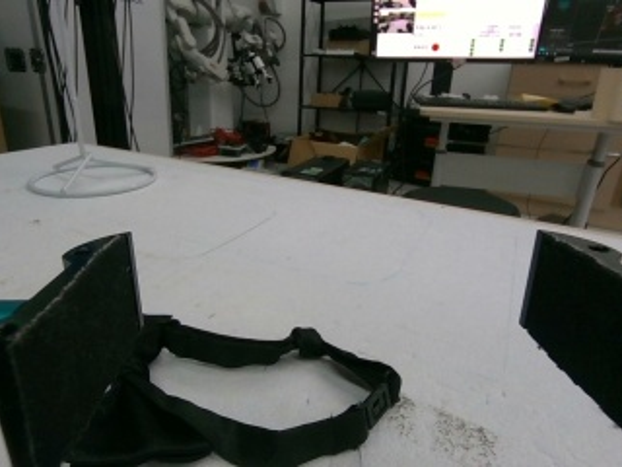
* **excess range of point [34, 115] relative to point [308, 211]:** 170 centimeters
* **excess range of point [45, 273] relative to point [313, 395]:** 9 centimeters
* **excess range of point [166, 34] relative to point [502, 59]:** 90 centimeters
